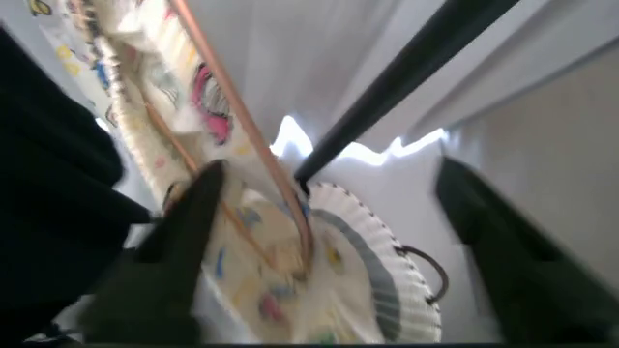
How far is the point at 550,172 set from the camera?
1.017 metres

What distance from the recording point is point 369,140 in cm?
116.8

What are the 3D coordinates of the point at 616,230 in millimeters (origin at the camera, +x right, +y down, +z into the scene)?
(864, 153, 861)

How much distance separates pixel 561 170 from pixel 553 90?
26.6 cm

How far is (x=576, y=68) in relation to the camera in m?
0.959

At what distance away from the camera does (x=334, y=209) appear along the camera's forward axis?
2.613 ft

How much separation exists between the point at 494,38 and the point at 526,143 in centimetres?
54.1

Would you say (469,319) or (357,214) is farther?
(469,319)

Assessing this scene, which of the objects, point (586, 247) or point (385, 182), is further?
point (385, 182)

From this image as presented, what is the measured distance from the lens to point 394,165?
1289 millimetres

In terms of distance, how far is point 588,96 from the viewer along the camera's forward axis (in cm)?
93.2

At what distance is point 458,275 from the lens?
1.253m

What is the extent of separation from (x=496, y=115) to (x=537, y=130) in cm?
16.6

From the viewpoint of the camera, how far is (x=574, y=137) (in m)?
0.960

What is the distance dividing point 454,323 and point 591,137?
792 millimetres

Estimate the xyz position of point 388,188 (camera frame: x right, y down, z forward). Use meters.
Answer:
(0.330, 0.051, 1.275)

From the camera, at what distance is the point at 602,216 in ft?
2.927

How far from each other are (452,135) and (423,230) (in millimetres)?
455

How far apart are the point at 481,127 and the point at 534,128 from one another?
0.209 m

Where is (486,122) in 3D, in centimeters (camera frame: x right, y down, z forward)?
(71.2, -21.2, 123.6)

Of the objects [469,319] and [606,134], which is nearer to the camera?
[606,134]
